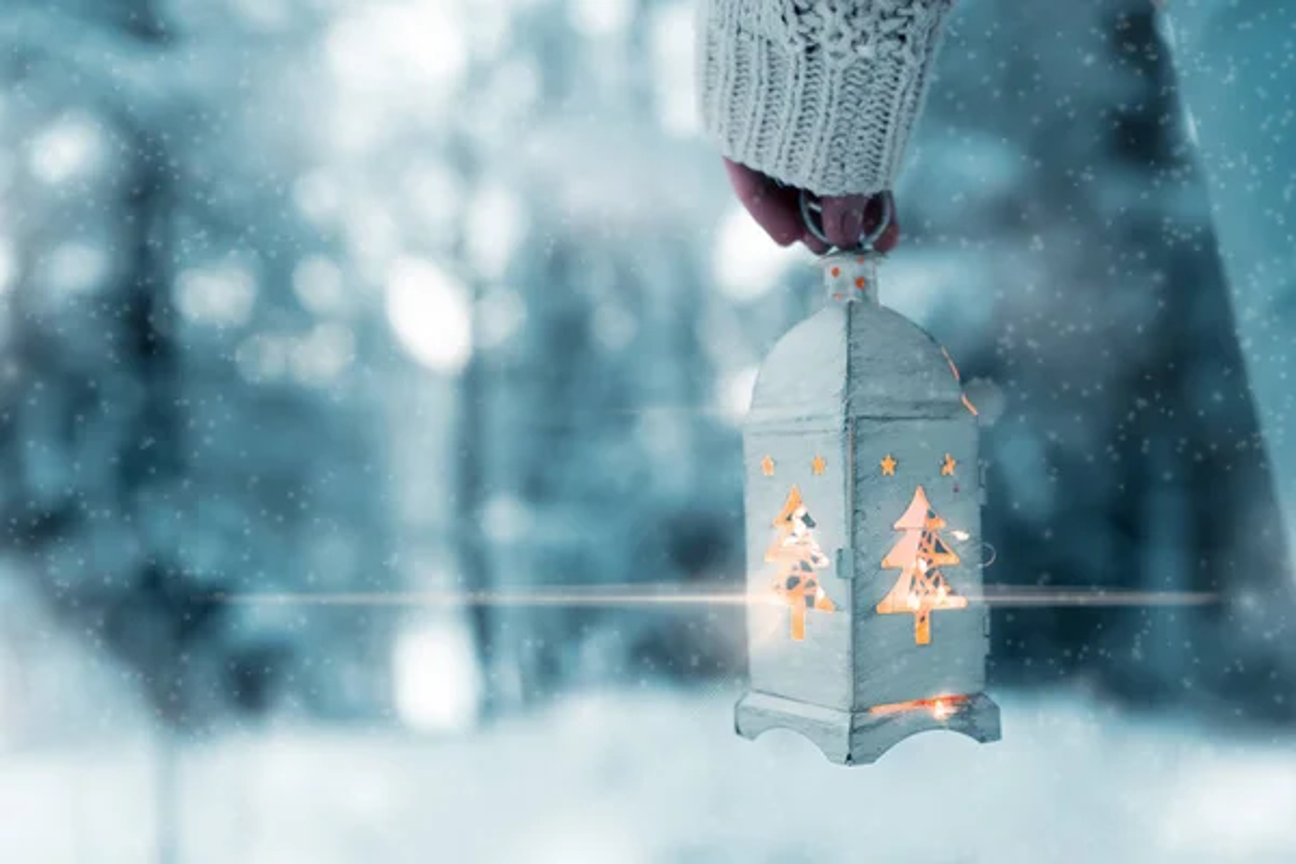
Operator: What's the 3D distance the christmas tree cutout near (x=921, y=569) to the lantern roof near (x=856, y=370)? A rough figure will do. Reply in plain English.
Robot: Close to 9cm.
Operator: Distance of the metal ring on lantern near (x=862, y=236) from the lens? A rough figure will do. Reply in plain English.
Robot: Roughly 65cm.
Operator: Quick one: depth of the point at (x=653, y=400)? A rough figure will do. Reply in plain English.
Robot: 102cm.
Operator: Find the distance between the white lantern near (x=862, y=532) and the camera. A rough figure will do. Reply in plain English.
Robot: It's 69cm away.
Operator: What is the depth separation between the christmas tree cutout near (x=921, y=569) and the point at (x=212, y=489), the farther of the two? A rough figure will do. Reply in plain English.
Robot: That's about 32cm.
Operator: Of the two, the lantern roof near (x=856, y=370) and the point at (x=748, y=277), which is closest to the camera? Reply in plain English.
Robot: The nearer one is the lantern roof near (x=856, y=370).
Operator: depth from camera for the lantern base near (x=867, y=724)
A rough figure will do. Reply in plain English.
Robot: Maybe 69cm.
